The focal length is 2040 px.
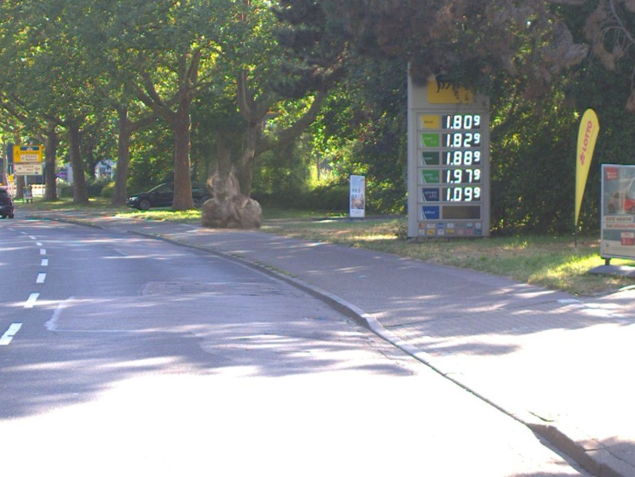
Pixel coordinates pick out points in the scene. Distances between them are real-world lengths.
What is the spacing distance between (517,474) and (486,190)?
3357 centimetres

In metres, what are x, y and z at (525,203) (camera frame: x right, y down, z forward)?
(4.67, -0.77, 46.03)

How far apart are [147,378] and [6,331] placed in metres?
4.80

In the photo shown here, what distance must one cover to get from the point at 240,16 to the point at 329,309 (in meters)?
48.8

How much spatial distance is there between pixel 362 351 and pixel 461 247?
2021 cm

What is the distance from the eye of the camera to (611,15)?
36215mm

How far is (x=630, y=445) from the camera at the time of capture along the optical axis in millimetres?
11666

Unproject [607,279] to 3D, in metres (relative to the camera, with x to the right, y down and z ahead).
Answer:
(3.84, 0.54, 27.19)

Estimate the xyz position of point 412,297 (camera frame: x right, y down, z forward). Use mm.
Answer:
(1209, 749, 26098)

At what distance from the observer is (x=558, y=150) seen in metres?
44.0

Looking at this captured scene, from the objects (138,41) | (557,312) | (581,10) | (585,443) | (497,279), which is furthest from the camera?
(138,41)

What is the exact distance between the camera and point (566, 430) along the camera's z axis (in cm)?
1246

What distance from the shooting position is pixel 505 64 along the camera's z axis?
43016 millimetres

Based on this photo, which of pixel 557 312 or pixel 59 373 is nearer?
pixel 59 373

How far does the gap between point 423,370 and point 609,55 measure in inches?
864

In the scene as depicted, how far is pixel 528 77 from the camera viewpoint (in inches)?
1712

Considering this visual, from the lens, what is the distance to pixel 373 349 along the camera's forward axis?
19032 millimetres

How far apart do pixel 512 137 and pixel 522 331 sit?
24.7 metres

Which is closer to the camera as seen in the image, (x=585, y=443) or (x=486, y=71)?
(x=585, y=443)

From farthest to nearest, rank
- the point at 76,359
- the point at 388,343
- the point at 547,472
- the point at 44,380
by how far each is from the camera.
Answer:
the point at 388,343
the point at 76,359
the point at 44,380
the point at 547,472

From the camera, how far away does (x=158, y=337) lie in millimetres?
19674

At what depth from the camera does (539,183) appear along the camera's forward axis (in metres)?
44.4

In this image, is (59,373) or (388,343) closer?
(59,373)
